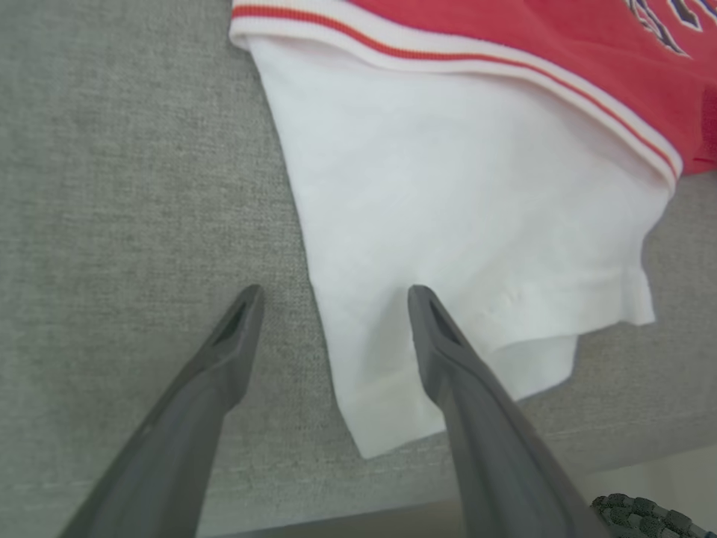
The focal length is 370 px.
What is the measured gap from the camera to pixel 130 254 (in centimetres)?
8.0

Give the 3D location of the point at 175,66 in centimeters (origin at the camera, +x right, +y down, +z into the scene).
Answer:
(-4.6, -5.1, 8.6)

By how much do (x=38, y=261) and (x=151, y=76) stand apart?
0.051m

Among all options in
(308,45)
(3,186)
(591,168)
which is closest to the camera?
(3,186)

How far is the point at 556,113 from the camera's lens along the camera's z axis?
0.119 metres

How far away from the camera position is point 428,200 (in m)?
0.108

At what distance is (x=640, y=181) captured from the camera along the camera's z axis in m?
0.127

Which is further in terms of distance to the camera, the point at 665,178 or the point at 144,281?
the point at 665,178

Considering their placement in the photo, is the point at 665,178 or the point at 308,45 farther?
the point at 665,178

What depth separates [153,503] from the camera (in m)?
0.052

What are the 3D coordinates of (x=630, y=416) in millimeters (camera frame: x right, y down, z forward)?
(102, 55, 143)

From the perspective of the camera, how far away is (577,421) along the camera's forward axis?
13.3 centimetres

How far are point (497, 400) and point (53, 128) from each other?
0.364 ft

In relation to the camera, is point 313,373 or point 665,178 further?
point 665,178

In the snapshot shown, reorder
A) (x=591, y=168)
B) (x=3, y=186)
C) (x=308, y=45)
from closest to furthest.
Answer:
(x=3, y=186) → (x=308, y=45) → (x=591, y=168)

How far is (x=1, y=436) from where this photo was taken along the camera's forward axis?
7.2 centimetres

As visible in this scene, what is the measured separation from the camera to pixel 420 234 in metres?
0.107

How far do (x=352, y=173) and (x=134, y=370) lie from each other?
0.072m

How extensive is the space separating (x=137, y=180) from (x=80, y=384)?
1.91 inches

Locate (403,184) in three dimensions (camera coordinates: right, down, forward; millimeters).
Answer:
(12, -24, 105)

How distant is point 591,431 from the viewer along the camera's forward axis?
0.448ft

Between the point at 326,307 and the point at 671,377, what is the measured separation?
144 millimetres
